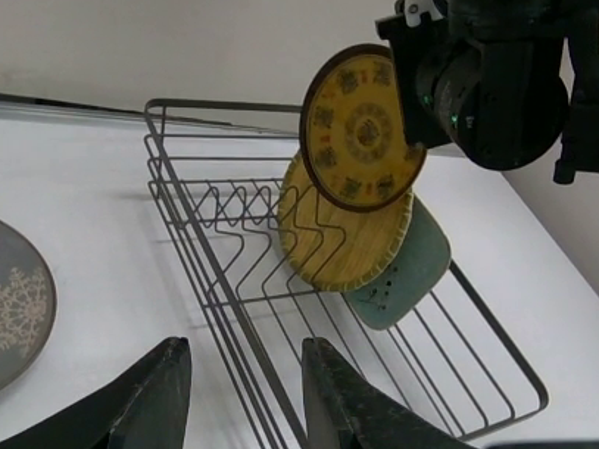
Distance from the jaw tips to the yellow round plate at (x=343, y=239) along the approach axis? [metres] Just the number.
0.312

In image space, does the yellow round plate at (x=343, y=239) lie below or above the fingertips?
above

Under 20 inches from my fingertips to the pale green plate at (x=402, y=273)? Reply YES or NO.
YES

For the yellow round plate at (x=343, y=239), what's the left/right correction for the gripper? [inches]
right 3.3

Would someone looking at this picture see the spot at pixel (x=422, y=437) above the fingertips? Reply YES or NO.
NO

